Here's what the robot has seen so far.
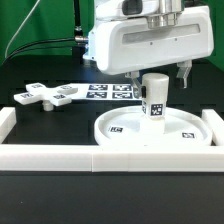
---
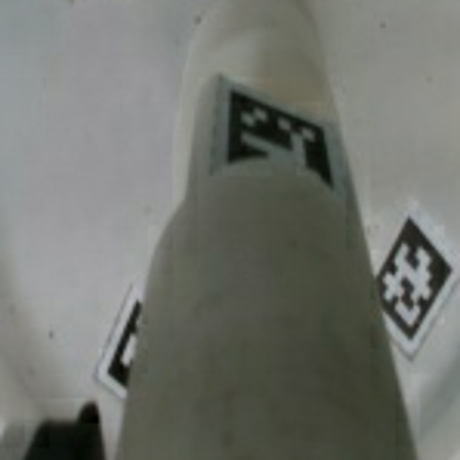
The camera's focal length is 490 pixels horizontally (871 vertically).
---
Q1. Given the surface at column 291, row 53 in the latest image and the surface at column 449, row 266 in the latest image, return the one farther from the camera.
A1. The more distant is the surface at column 449, row 266 in the latest image.

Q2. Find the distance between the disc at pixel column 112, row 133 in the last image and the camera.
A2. The depth is 146 millimeters.

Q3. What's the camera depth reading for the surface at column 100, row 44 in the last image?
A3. Estimated at 138 millimeters.

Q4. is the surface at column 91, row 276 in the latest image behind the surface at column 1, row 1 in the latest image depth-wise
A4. Yes

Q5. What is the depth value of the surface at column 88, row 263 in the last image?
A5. About 158 millimeters from the camera.

